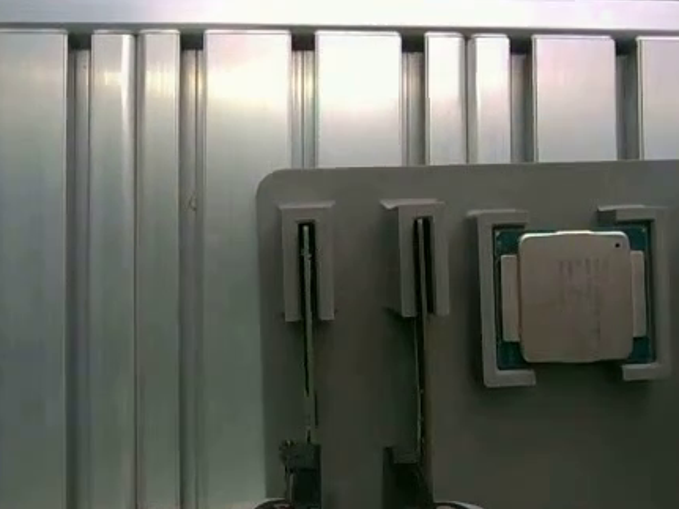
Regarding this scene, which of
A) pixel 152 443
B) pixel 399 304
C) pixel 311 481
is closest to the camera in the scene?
pixel 311 481

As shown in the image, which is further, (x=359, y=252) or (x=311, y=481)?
(x=359, y=252)

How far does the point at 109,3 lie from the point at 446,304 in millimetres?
157

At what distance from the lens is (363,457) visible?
21.4 centimetres

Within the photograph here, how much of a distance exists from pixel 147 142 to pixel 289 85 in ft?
0.18

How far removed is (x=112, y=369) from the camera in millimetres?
216

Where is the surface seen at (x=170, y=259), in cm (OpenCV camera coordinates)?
(-5.9, 0.2, 21.7)

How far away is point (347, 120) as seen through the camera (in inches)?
8.67

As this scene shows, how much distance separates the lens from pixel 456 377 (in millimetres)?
216

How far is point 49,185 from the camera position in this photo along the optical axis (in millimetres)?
214

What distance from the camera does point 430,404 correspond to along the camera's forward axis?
212mm

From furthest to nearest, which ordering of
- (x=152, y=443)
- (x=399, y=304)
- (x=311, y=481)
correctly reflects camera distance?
1. (x=152, y=443)
2. (x=399, y=304)
3. (x=311, y=481)

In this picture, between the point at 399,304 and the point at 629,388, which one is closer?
the point at 399,304

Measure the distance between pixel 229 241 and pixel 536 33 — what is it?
136 millimetres

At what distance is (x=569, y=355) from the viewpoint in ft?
0.68

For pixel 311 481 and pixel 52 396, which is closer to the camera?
pixel 311 481

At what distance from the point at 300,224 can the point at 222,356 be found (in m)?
0.06

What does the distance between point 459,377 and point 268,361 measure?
66 millimetres

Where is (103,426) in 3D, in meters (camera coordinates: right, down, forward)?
(-0.083, 0.060, 0.216)

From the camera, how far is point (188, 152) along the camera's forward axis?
0.22 m

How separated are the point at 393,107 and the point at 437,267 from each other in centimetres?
6.4

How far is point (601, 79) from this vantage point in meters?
0.23

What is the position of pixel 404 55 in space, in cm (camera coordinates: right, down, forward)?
(2.4, -7.4, 22.8)
